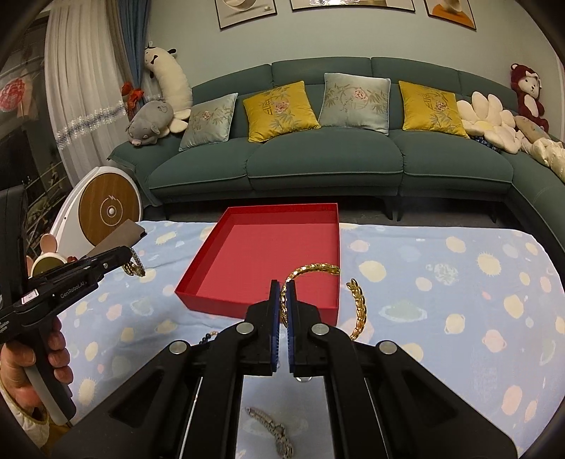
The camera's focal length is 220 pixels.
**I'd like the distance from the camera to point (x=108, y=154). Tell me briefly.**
It's about 1.133 m away.

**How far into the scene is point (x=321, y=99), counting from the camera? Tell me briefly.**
I'd say 1.169 m.

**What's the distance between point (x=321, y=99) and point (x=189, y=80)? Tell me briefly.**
It comes to 1.201 m.

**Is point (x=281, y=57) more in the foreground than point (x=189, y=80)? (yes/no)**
yes

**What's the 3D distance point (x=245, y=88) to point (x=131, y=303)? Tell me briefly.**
That's roughly 1.540 m.

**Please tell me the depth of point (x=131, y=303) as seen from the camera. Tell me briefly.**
Depth: 0.340 m.

